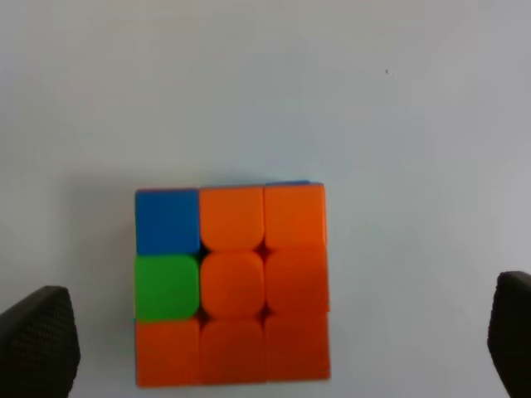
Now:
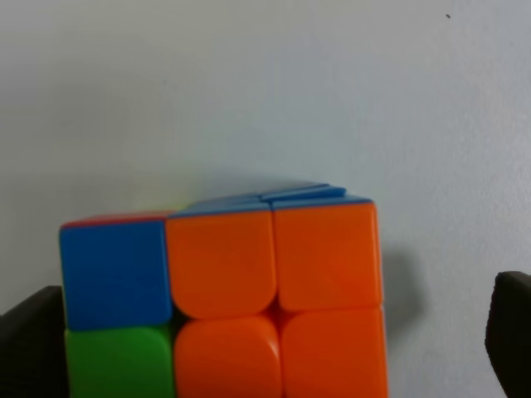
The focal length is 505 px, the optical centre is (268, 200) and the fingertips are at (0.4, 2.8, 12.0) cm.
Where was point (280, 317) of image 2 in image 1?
[265, 254]
